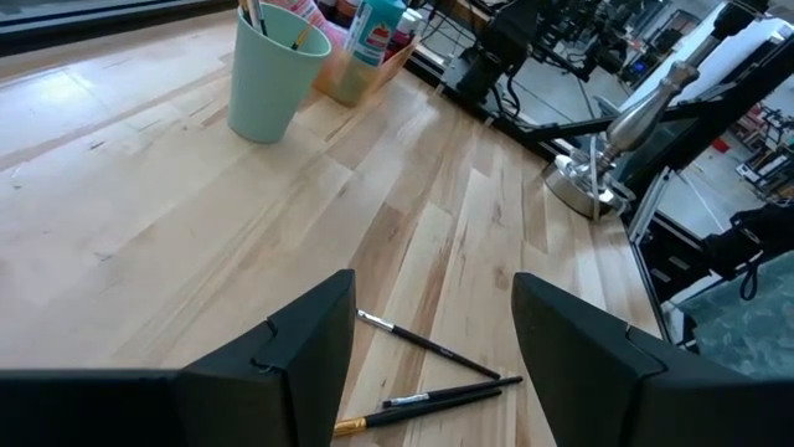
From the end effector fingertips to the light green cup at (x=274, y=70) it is 29.3 centimeters.
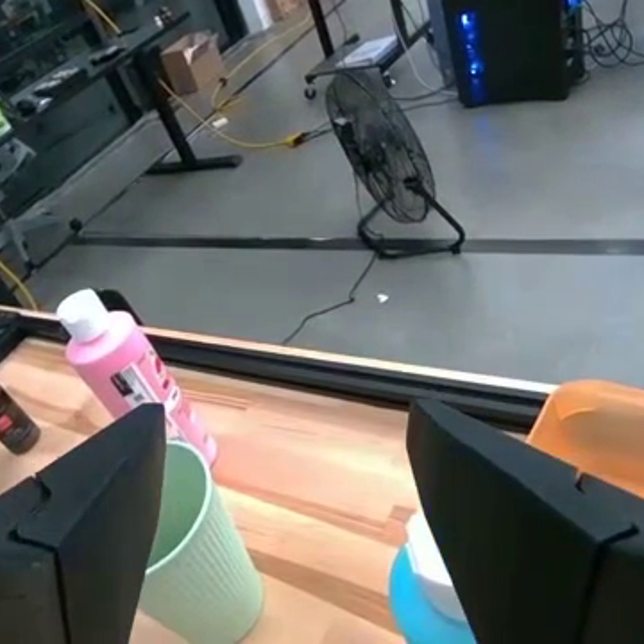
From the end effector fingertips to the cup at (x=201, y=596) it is 21.9 centimeters.
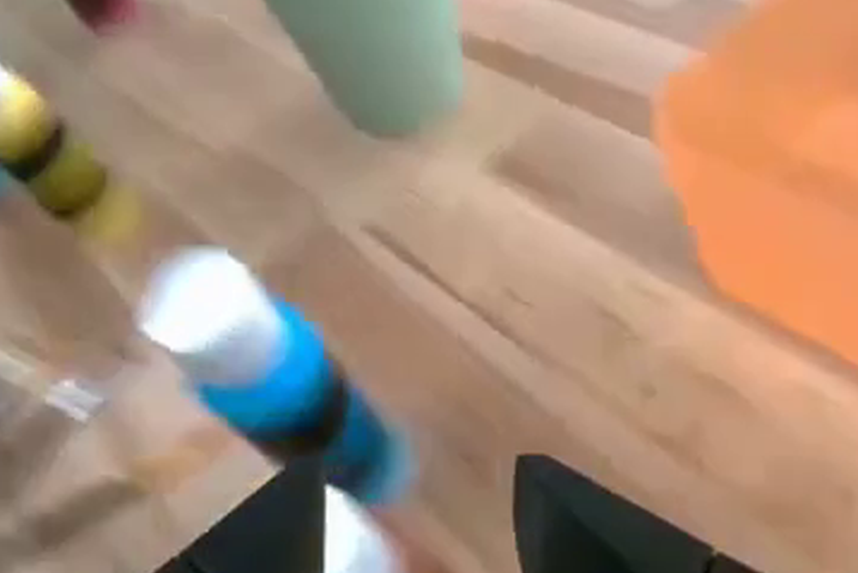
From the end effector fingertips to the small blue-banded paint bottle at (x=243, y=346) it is 8.1 centimeters.
